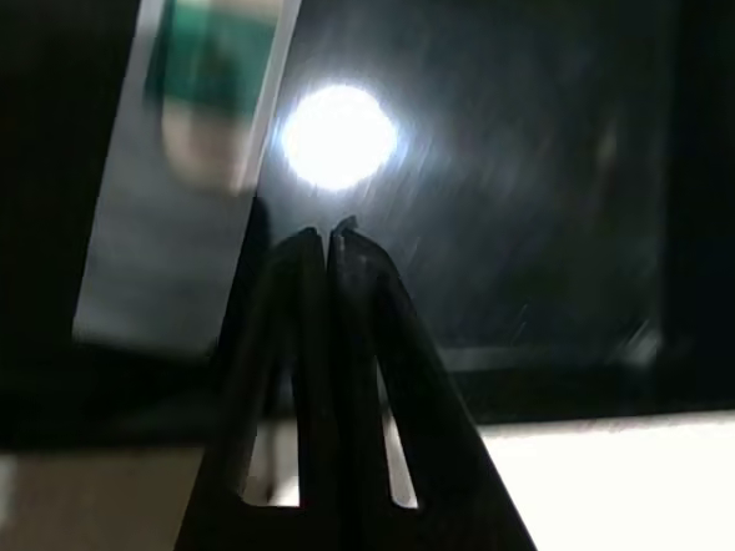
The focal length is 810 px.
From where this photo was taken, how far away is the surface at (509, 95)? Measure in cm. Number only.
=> 21.6
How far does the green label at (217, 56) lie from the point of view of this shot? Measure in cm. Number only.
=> 20.0
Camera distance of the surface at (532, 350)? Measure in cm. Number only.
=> 22.7
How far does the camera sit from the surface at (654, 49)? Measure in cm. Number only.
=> 21.9
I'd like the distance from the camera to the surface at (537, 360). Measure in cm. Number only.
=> 22.8
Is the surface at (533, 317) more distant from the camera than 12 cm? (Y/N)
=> Y.
